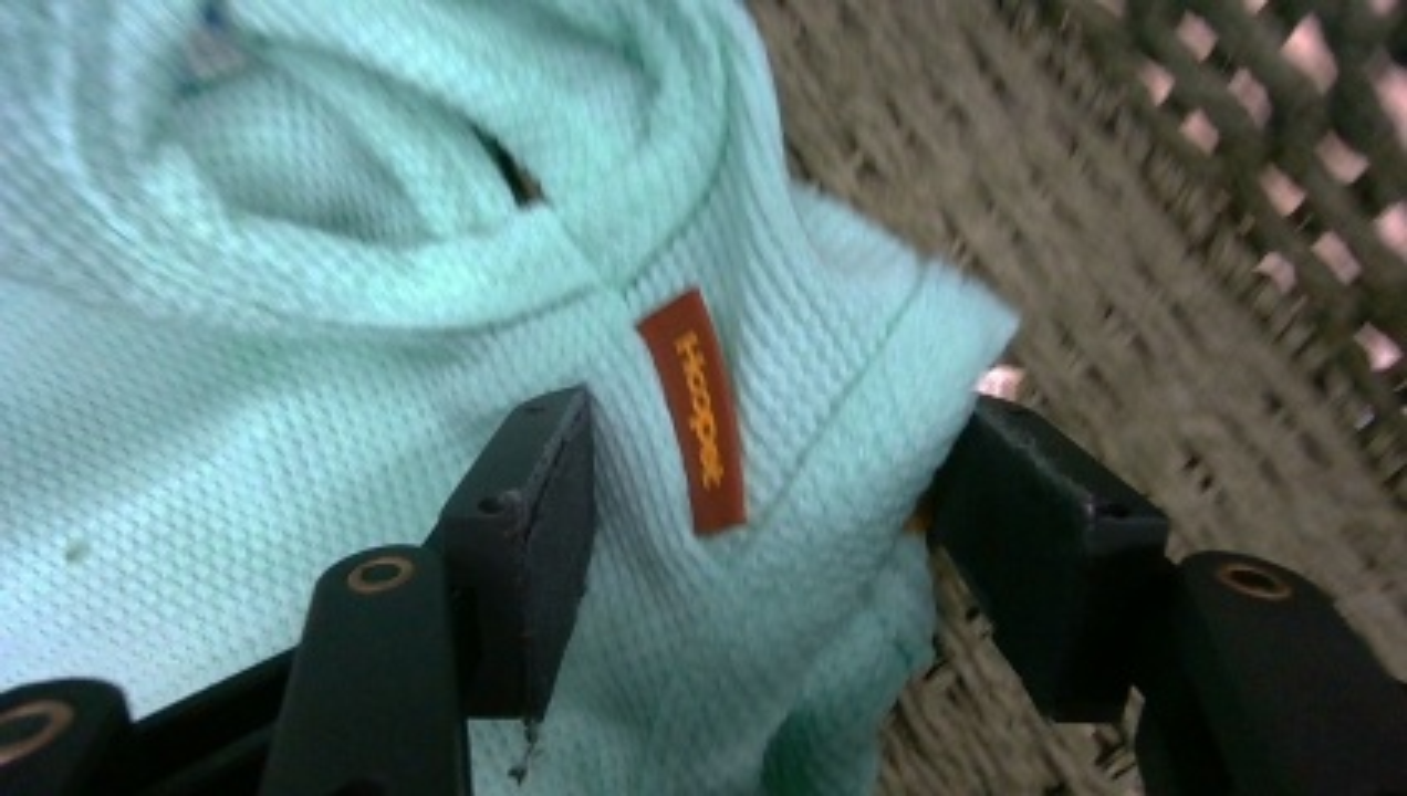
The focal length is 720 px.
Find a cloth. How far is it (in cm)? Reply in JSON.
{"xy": [296, 300], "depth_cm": 8.8}
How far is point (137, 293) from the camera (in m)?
0.09
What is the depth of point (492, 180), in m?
0.10
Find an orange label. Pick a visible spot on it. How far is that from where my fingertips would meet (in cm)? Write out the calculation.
Where the fingertips would meet: pixel (765, 446), depth ≈ 11.4 cm
Orange label: pixel (675, 330), depth ≈ 9.4 cm
Forward = object depth - fingertip depth = 9.4 - 11.4 = -2.0 cm
Right of the fingertips ≈ -1.3 cm
Down from the fingertips ≈ -1.6 cm
Total distance = √(forward² + right² + down²) = √((-2.0)² + (-1.3)² + (-1.6)²) = 2.9 cm
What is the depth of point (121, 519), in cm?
9.4
